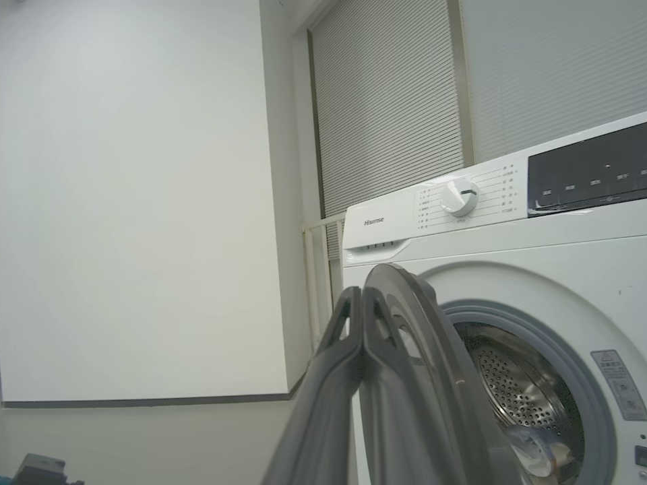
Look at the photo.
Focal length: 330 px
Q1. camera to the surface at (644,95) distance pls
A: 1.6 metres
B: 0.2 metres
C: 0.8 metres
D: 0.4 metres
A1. C: 0.8 metres

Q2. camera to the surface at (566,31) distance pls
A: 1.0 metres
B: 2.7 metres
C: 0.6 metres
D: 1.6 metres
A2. A: 1.0 metres

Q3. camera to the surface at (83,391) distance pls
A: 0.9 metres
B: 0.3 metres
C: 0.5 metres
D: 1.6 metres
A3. D: 1.6 metres

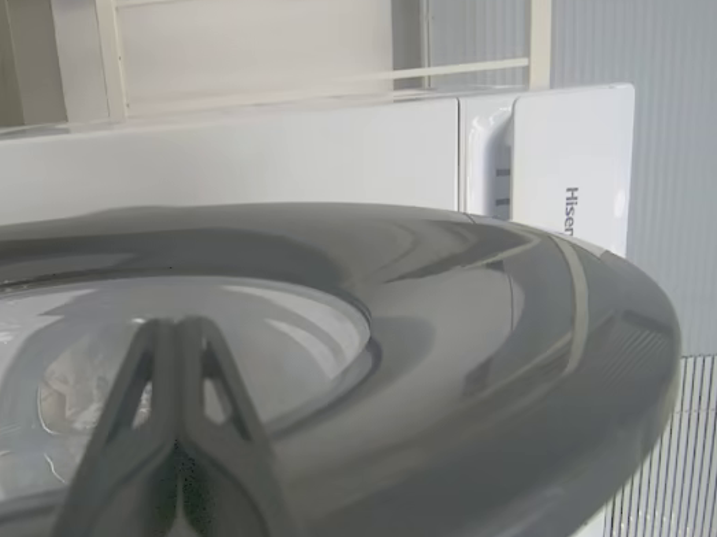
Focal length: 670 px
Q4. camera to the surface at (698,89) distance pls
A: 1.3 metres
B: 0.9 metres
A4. A: 1.3 metres

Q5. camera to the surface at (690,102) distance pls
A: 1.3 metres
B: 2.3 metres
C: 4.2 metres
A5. A: 1.3 metres

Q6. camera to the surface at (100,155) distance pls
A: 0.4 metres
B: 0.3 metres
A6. A: 0.4 metres

